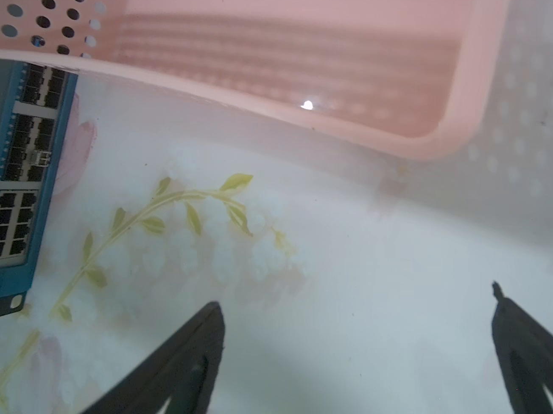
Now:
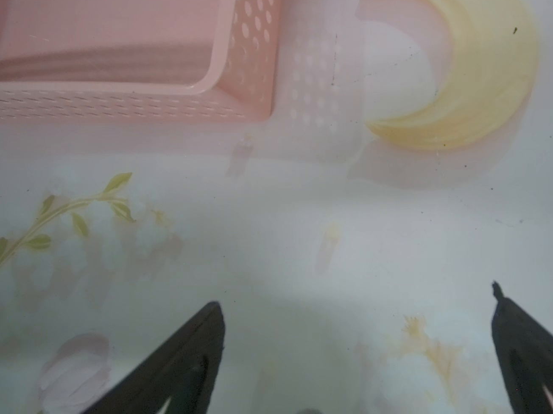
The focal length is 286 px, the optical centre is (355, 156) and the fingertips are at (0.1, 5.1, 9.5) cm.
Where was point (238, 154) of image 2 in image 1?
[386, 189]
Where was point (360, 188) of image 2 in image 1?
out of view
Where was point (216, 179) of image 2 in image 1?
[353, 214]
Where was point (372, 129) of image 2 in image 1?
out of view
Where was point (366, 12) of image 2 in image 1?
out of view
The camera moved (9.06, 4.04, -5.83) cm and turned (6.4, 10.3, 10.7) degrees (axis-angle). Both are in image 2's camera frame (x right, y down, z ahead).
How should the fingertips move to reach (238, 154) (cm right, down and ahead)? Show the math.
Match in image 1: (386, 189)
Lens distortion: small
Corrected for the turn = (386, 189) rotated by (-6.4, -10.3, -10.7) degrees = (343, 220)
Disparity in x = 343 − 238 = 105 px
Pixels from centre = 343 − 355 = -12 px
Depth = (focal length × move right − pixels from centre × move ahead) / disparity = (286 × 9.06 − (-12) × (-5.83)) / 105 = (2591.16 − 69.96) / 105 = 2521.2 / 105 = 24.0 cm
Right of the camera = (x − centre x) × depth / focal length = (238 − 355) × 24.0 / 286 = -9.8 cm
Down from the camera = (y − centre y) × depth / focal length = (154 − 156) × 24.0 / 286 = -0.2 cm
From the fingertips = (right, down, depth) − fingertips = (-9.8, -0.2, 24.0) − (0.1, 5.1, 9.5) = (-9.9, -5.3, 14.5) cm
Would the fingertips close on that exact spot? no
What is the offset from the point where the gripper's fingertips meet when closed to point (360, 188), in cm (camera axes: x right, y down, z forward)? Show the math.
Match in image 1: out of view, so can't triangulate
Depth ≈ 21.6 cm
Right of the camera = (x − centre x) × depth / focal length = (360 − 355) × 21.6 / 286 = 0.4 cm
Down from the camera = (y − centre y) × depth / focal length = (188 − 156) × 21.6 / 286 = 2.4 cm
From the fingertips = (right, down, depth) − fingertips = (0.4, 2.4, 21.6) − (0.1, 5.1, 9.5) = (0.3, -2.7, 12.1) cm
Would the fingertips close on that exact spot? no
